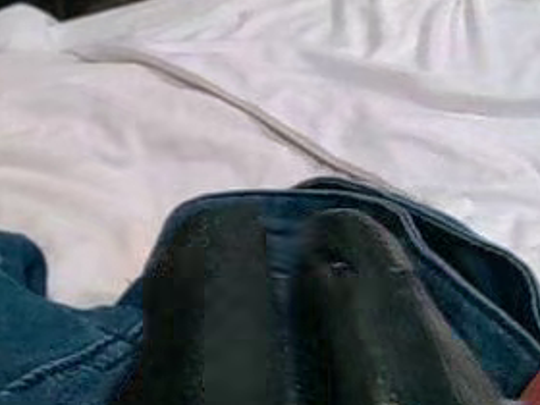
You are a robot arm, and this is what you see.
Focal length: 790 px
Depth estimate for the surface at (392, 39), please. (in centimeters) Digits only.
67.0
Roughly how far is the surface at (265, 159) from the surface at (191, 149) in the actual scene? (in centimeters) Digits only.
4.6
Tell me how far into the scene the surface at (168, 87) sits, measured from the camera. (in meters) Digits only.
0.525
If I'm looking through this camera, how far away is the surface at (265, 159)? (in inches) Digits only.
18.3
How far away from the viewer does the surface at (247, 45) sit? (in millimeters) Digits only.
609
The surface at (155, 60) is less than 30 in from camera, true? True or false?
True.
